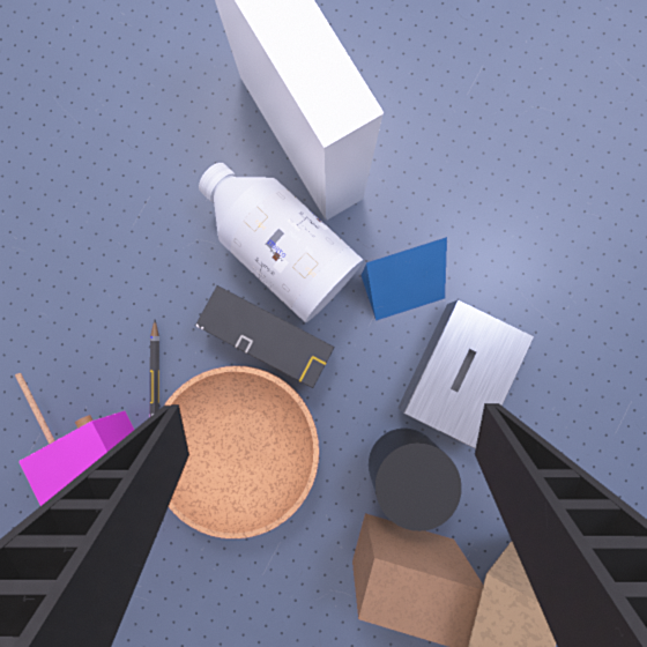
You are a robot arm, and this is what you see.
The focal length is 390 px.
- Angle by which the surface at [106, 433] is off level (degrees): 90
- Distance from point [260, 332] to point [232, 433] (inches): 3.9
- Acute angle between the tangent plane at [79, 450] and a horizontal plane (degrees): 0
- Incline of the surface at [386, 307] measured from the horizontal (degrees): 51
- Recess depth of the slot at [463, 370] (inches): 0.5
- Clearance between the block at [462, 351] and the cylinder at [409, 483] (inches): 0.4
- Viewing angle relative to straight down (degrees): 3
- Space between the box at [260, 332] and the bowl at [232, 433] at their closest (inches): 0.2
